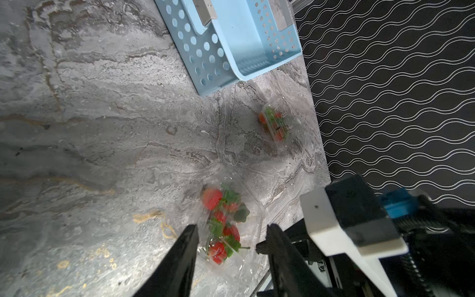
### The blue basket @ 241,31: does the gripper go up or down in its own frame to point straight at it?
It's up.

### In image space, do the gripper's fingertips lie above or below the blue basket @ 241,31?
In the camera image, the gripper's fingertips are below the blue basket @ 241,31.

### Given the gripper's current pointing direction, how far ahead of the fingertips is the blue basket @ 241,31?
36.1 cm or so.

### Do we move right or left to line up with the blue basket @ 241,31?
It's right for the blue basket @ 241,31.

